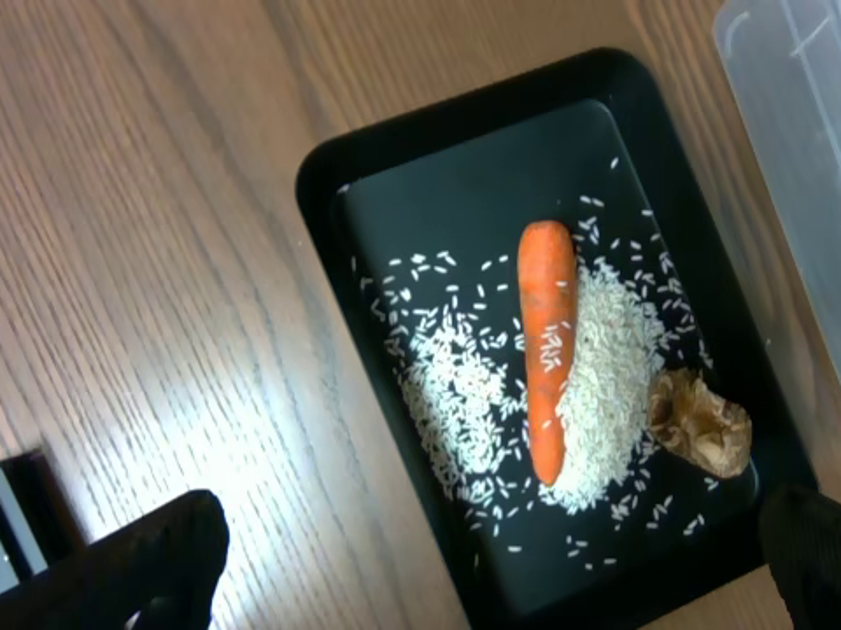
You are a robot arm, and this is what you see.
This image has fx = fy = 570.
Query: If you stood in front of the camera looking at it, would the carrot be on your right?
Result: no
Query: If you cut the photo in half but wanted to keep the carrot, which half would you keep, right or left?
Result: right
